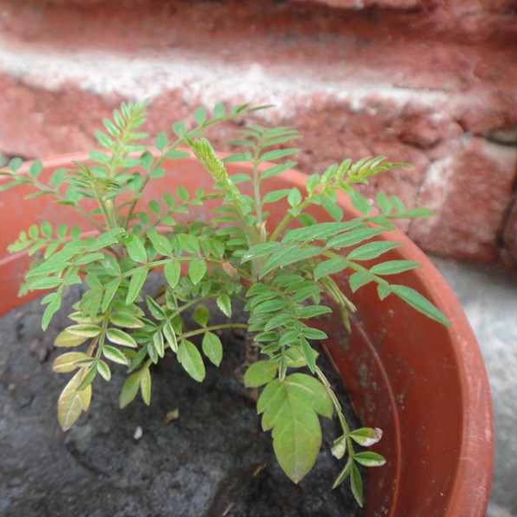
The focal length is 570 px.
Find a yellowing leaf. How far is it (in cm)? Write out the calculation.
Location: (73, 401)
Opposite edges: (64, 430), (84, 370)
Size in pixels = √((84 − 64)² + (430 − 370)²) = 63 px
Physical size ≈ 2.4 cm
Distance from the camera = focal length × physical size ÷ size in pixels = 570 × 2.4 ÷ 63 = 21.7 cm
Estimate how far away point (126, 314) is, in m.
0.21
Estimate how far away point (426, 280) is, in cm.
21.6
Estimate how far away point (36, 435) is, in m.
0.25
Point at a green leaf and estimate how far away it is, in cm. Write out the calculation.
Location: (295, 420)
Opposite edges: (293, 374), (296, 482)
Size in pixels = √((296 − 293)² + (482 − 374)²) = 108 px
Physical size ≈ 3.3 cm
Distance from the camera = focal length × physical size ÷ size in pixels = 570 × 3.3 ÷ 108 = 17.4 cm
